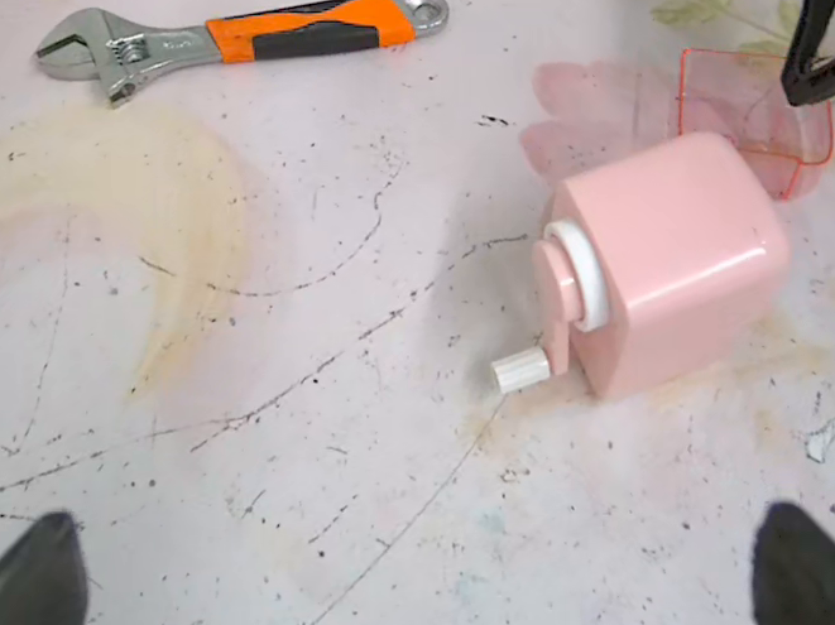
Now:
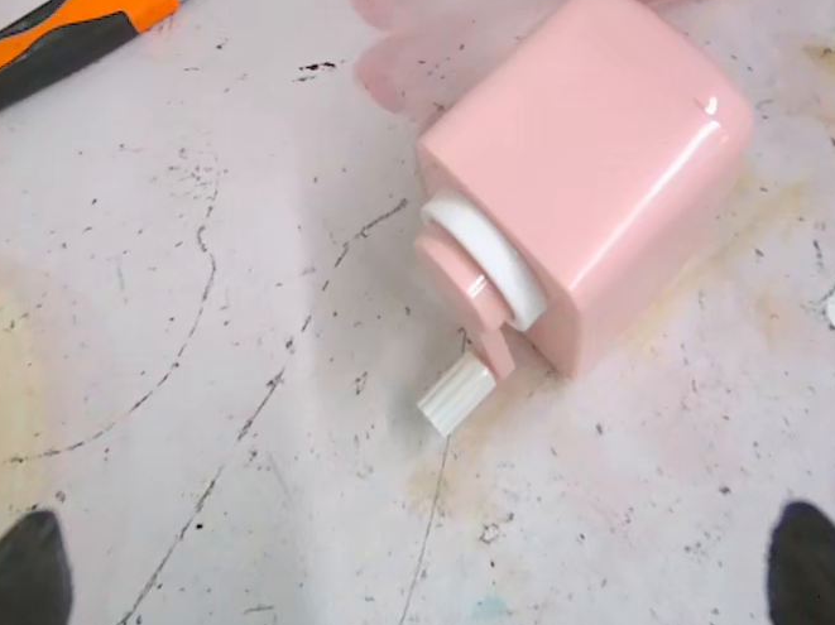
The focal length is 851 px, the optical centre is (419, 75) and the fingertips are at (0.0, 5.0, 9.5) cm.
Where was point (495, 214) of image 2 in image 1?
[595, 238]
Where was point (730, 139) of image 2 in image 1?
[773, 265]
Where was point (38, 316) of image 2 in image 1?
[253, 202]
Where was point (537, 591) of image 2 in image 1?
[528, 527]
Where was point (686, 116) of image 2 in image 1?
[745, 238]
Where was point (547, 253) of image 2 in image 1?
[621, 277]
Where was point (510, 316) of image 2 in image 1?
[581, 315]
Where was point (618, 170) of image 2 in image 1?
[685, 249]
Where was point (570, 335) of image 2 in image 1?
[614, 355]
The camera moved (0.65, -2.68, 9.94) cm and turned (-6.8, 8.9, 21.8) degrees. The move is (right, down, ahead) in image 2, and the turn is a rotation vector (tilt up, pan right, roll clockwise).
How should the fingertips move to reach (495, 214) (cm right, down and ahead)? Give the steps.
In image 1: (595, 238)
Lens distortion: small
With the camera's turn undone = (595, 238) rotated by (6.8, -8.9, -21.8) degrees = (489, 85)
Disparity in y = 85 - 214 = -129 px
Pixels from centre = 85 - 75 = 10 px
Depth = (focal length · move down - pixels from centre · move ahead) / disparity = (851 · (-2.68) - 10 · 9.94) / (-129) = (-2280.68 - 99.4) / (-129) = -2380.08 / (-129) = 18.5 cm
Right of the camera ≈ 1.6 cm
Down from the camera ≈ 2.8 cm
Offset = (right, down, depth) - fingertips = (1.6, 2.8, 18.5) - (0.0, 5.0, 9.5) = (1.6, -2.2, 9.0) cm
Between the fingers? no
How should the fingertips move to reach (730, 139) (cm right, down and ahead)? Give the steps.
In image 1: (773, 265)
Lens distortion: small, but non-square pixels can throw off triangulation
Estimated depth ≈ 18.7 cm
Right of the camera = (x - centre x) · depth / focal length = (730 - 419) · 18.7 / 851 = 6.8 cm
Down from the camera = (y - centre y) · depth / focal length = (139 - 75) · 18.7 / 851 = 1.4 cm
Offset = (right, down, depth) - fingertips = (6.8, 1.4, 18.7) - (0.0, 5.0, 9.5) = (6.8, -3.6, 9.2) cm
Between the fingers? no
